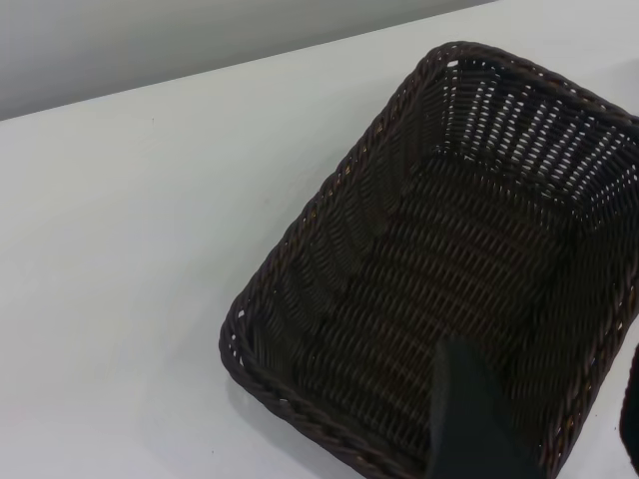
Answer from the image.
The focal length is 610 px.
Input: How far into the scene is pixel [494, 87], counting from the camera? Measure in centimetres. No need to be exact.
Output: 51 cm
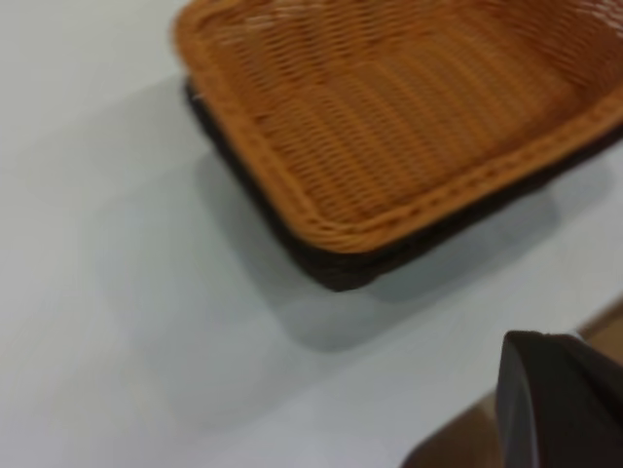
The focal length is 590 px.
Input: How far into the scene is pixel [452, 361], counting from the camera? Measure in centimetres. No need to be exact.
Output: 37 cm
